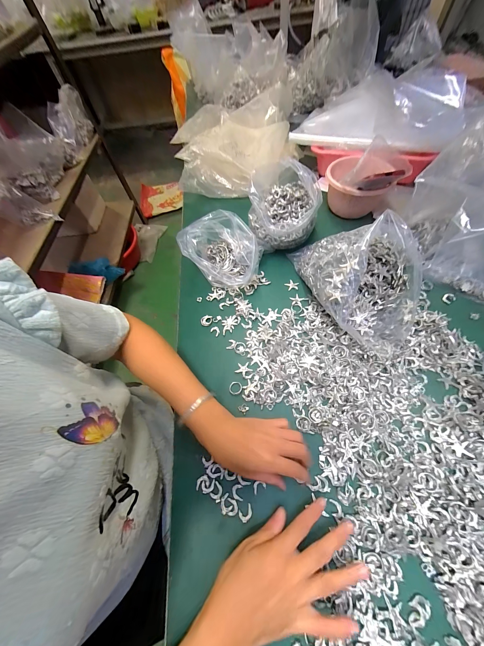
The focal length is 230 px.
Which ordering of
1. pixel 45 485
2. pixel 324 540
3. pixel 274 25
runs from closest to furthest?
pixel 45 485 → pixel 324 540 → pixel 274 25

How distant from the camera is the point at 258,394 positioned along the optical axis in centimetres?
36.7

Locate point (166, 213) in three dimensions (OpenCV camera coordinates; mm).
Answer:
(-554, -808, 1691)

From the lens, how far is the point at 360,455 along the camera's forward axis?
1.031 feet

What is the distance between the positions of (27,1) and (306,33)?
3.926ft

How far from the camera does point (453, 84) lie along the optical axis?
58.2 cm

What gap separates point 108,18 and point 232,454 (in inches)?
109.89

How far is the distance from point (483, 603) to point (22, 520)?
16.97 inches

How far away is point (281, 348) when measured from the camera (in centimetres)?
39.5

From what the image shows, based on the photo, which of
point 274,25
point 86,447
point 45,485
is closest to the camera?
point 45,485

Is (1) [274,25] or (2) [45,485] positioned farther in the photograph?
(1) [274,25]

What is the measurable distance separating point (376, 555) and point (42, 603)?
32.1cm

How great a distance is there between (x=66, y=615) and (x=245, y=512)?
19.9cm

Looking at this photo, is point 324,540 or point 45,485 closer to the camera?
point 45,485

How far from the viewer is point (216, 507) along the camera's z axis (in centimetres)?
30.0

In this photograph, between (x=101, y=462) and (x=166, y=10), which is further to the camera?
(x=166, y=10)

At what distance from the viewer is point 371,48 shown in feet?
2.272

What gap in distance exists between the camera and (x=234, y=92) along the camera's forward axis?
815 mm

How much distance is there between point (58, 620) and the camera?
0.141 m

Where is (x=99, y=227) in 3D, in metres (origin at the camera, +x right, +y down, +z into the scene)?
(-0.880, -0.585, 1.415)

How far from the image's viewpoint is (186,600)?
10.01 inches

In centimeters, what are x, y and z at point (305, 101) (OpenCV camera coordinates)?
(21.1, -74.0, 76.9)

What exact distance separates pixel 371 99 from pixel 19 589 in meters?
0.969
